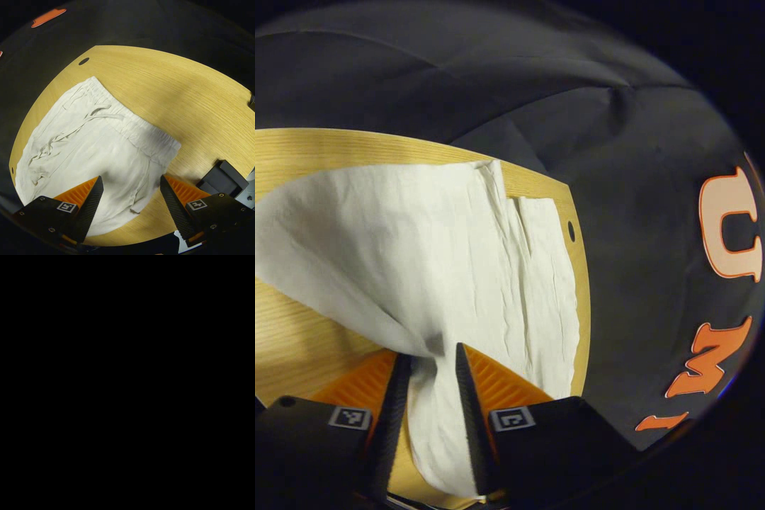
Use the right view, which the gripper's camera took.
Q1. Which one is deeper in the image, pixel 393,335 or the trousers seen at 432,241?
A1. The trousers seen at 432,241

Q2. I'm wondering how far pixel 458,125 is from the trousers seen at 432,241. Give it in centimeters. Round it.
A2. Approx. 56 cm

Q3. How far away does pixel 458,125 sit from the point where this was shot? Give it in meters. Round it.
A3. Approx. 0.55 m

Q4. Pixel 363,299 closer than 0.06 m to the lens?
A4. No

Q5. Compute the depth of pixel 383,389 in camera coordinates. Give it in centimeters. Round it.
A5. Approx. 7 cm

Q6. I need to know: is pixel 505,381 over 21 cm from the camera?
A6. No

